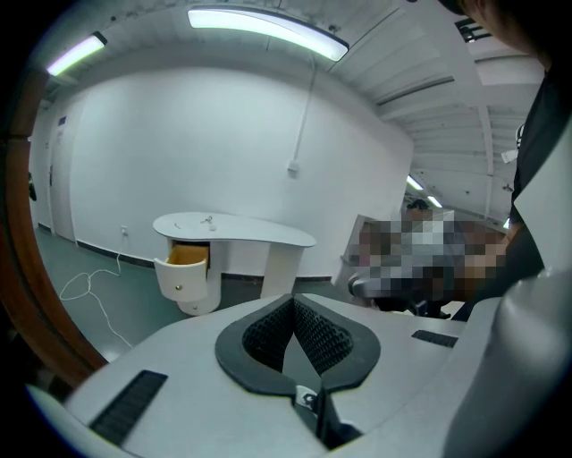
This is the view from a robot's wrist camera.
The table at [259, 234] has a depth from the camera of 0.934m.
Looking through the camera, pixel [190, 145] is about 0.952m away.
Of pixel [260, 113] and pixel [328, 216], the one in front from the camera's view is pixel [260, 113].
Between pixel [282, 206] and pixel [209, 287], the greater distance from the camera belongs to pixel [282, 206].
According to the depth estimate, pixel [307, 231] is 1.513m from the camera.
